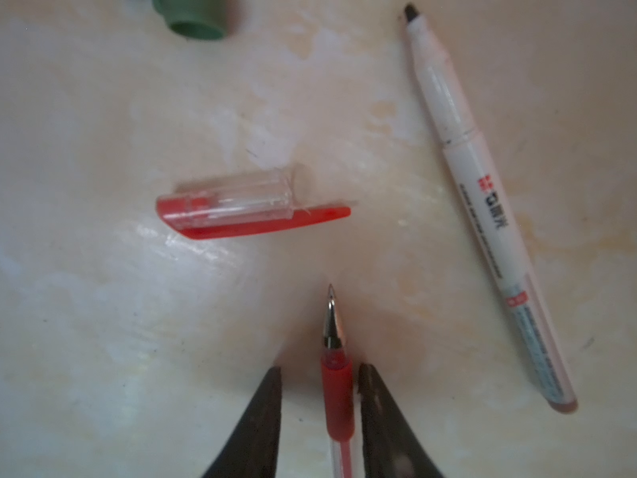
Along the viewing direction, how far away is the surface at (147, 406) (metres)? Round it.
0.10 metres
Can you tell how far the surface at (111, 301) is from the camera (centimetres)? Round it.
9 centimetres
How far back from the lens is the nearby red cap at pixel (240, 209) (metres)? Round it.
0.07 metres
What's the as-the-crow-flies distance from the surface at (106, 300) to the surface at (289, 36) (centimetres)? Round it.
9 centimetres
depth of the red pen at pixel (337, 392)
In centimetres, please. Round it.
9 centimetres
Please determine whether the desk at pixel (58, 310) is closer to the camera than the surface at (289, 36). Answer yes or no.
No
